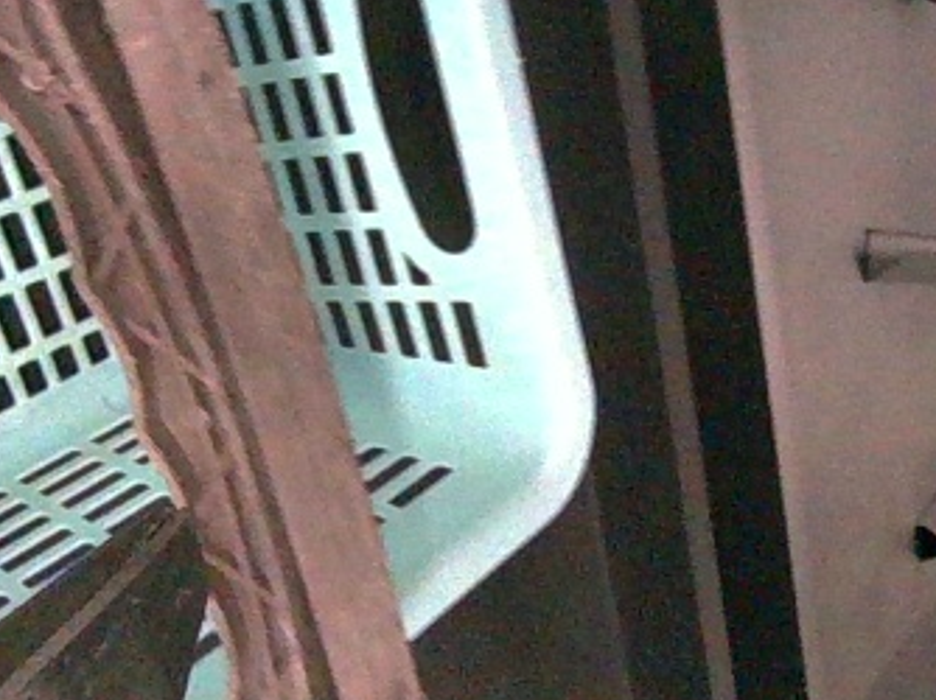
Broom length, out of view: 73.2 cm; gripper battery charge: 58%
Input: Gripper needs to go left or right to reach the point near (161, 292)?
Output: left
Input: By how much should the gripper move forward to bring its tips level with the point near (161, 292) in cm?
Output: 4.6 cm
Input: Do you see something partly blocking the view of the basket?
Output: Yes, a long brownish strip.
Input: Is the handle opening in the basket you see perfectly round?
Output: No, it's long with a rounded end.
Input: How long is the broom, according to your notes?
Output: The broom is 73.2 cm long.
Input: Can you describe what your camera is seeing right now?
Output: I see a pale mint-green plastic basket with rows of rectangular slots, tilted in the view. A long pinkish-brown strip with a rough, uneven edge crosses in front of it. To the right are dark vertical bands and a plain pinkish surface.
